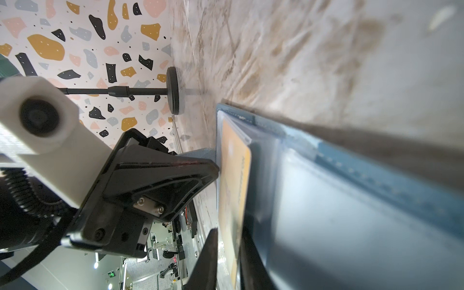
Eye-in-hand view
the gold card left-right offset - 3 millimetres to the right
TCP to the gold card along tool axis - 14 millimetres
the gold card up/down from approach axis (gripper frame) - 45 millimetres up
